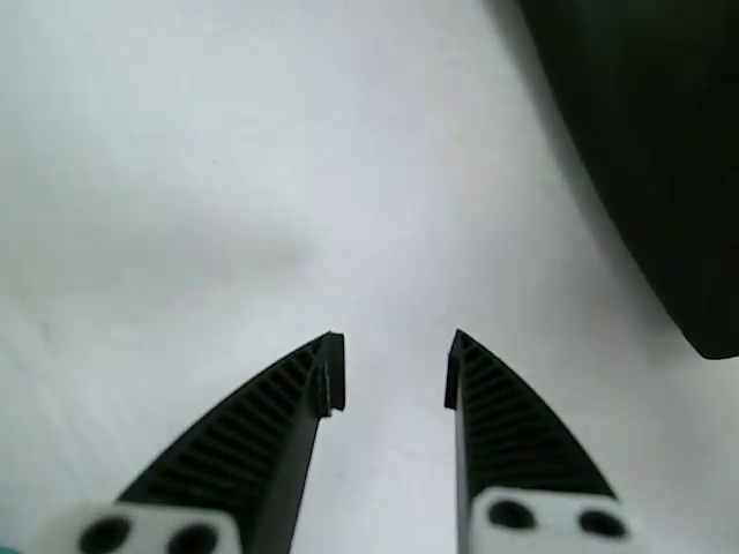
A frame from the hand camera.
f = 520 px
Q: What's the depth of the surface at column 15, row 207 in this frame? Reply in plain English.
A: Along the camera's viewing axis, the surface at column 15, row 207 is 0.175m out.
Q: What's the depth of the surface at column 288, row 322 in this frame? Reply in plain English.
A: Along the camera's viewing axis, the surface at column 288, row 322 is 0.185m out.
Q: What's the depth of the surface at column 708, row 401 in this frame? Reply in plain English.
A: Along the camera's viewing axis, the surface at column 708, row 401 is 0.191m out.
